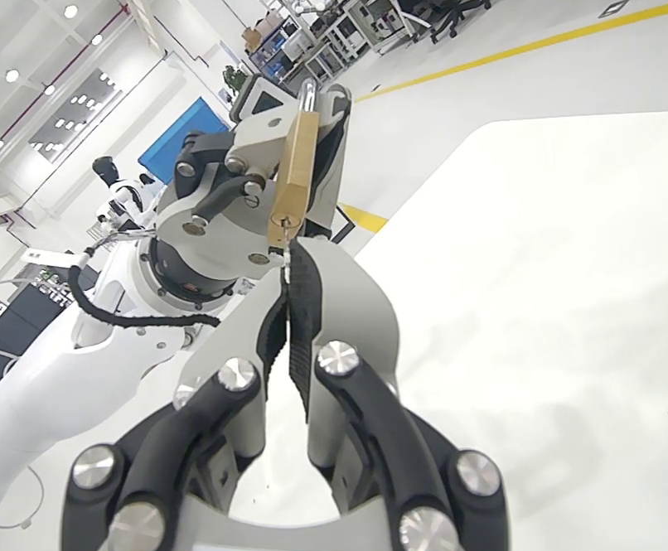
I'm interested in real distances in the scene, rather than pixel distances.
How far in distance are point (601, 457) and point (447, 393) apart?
4.34 inches

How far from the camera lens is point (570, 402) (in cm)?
27.0

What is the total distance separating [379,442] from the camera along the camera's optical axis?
0.242ft

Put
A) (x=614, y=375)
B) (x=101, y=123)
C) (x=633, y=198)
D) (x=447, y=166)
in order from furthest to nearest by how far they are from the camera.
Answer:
(x=101, y=123), (x=447, y=166), (x=633, y=198), (x=614, y=375)

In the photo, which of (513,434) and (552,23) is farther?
(552,23)

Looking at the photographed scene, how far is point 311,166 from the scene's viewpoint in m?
0.141

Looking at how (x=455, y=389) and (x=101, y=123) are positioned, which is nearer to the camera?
(x=455, y=389)

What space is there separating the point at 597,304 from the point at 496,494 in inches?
10.91

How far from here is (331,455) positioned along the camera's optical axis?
0.299ft

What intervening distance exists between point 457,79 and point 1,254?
604.0 centimetres

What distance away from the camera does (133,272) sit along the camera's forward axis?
0.245 metres

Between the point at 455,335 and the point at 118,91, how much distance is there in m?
6.777

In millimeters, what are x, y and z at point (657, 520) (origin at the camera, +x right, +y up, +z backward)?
(153, -116, -203)

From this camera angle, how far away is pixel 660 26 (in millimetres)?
1782

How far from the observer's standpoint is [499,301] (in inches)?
14.21

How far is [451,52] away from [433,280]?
3580mm

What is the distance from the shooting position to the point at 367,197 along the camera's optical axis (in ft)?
8.660

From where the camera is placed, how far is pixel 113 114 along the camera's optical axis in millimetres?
5416

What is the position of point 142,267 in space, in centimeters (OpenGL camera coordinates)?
(-12.1, 0.5, -23.9)

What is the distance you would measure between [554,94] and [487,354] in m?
2.100

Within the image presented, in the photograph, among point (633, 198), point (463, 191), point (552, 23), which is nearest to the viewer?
point (633, 198)

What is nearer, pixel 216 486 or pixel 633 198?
pixel 216 486

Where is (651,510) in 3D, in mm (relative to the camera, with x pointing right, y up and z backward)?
(153, -113, -207)
